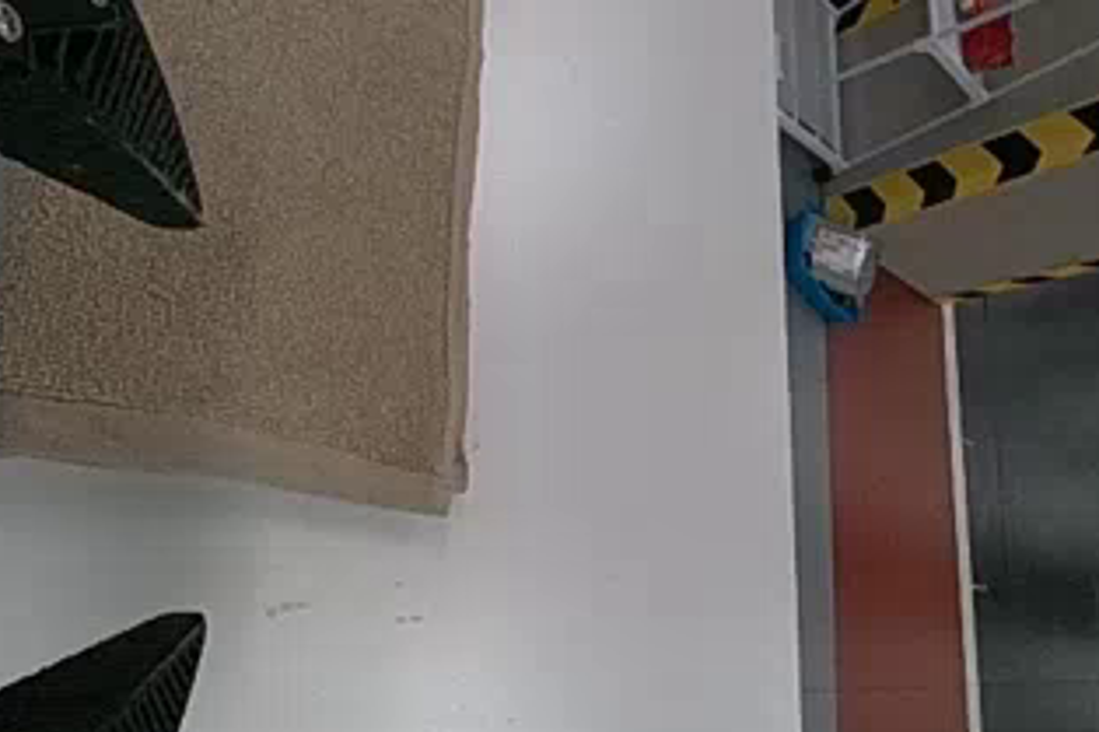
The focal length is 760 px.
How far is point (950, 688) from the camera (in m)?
2.39
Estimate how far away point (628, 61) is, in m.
0.42
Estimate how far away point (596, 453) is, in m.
0.36
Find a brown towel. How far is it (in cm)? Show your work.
Pixel: (243, 348)
Opposite edges: (3, 237), (468, 256)
Apparent size = sqrt((468 - 3)^2 + (256 - 237)^2) = 465 px
Actual size ≈ 16.4 cm
Depth = focal length * actual size / apparent size = 760 * 16.4 / 465 = 26.8 cm
